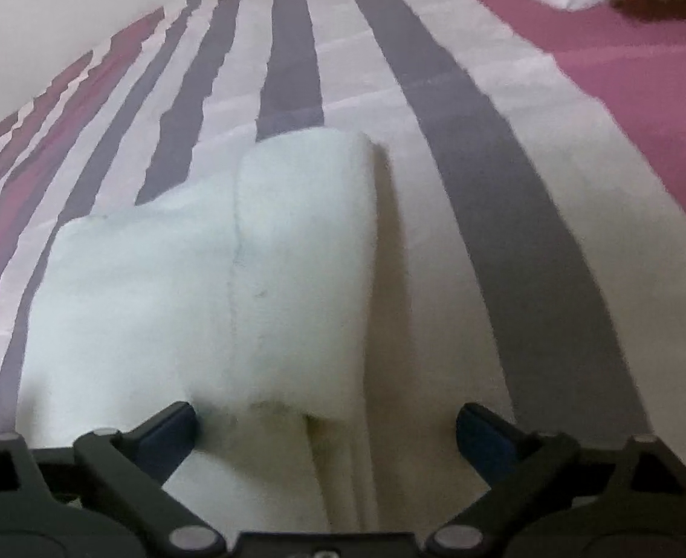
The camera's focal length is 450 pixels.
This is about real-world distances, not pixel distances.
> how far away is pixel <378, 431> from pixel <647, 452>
Approximately 9.7 cm.
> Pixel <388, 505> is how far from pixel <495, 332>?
Approximately 7.5 cm.
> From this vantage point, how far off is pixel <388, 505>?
Approximately 13.5 cm.
